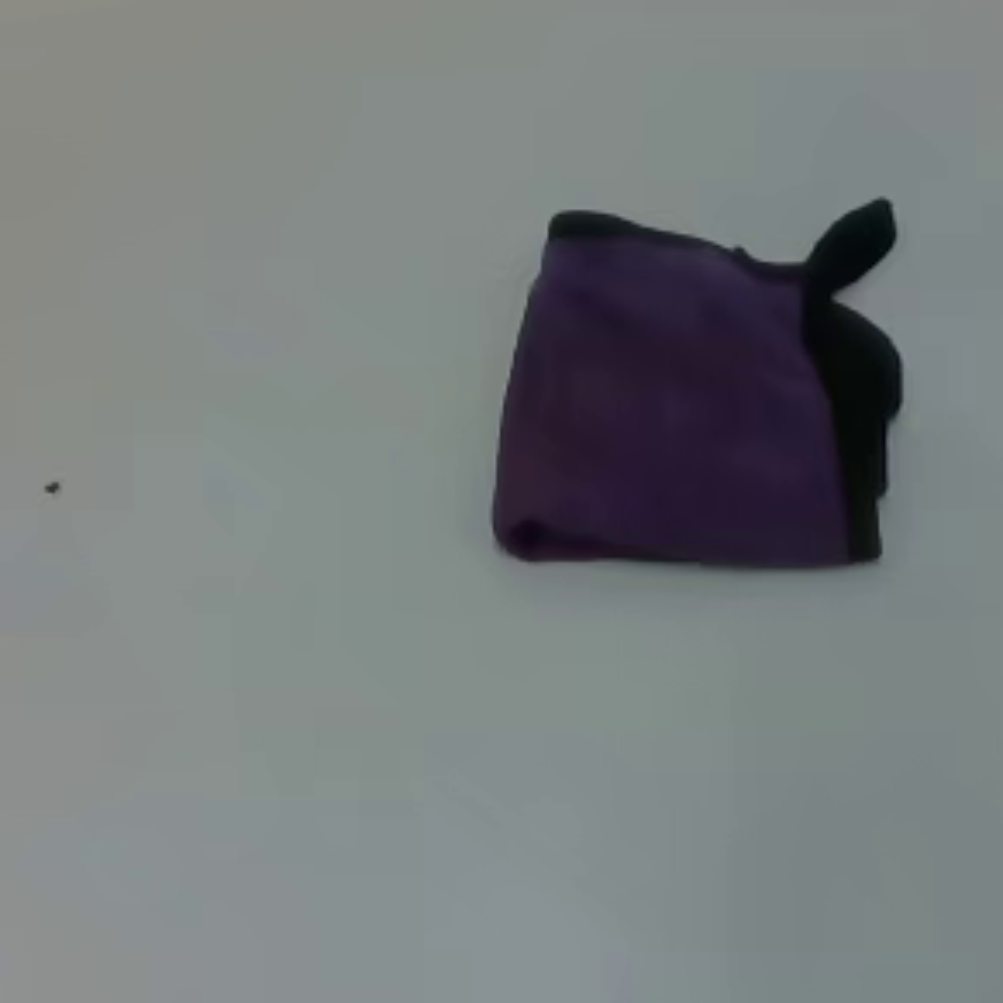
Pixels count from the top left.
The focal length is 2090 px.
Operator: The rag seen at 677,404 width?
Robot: Roughly 116 millimeters.
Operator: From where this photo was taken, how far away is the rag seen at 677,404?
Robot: Roughly 600 millimeters.
